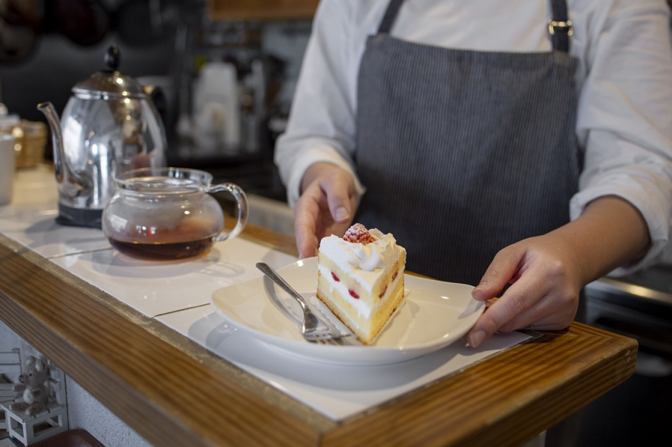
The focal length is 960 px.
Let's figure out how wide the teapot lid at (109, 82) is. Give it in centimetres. Roughly 7.9 centimetres.
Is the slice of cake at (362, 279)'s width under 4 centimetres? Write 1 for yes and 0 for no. 0
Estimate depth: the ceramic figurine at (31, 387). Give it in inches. Roughly 37.3 inches.
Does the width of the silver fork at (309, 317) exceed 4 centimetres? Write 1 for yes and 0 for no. 0
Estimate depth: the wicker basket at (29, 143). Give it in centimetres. Roughly 147.1 centimetres.
